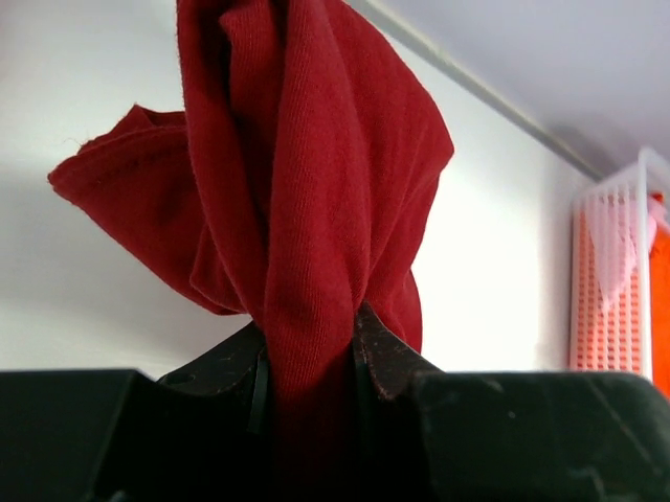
Operator: I need to know if point (67, 138) is closer than 10 cm to the camera.
Robot: No
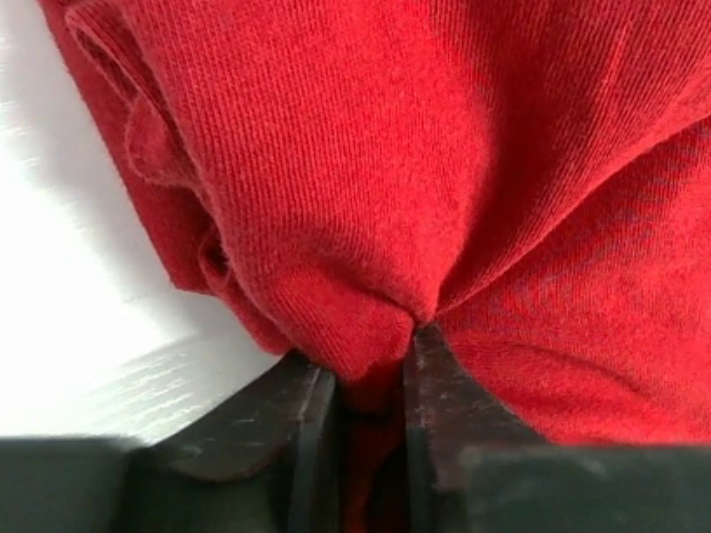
Operator: I need to know if point (647, 190) is closer than 8 cm to the camera.
Robot: No
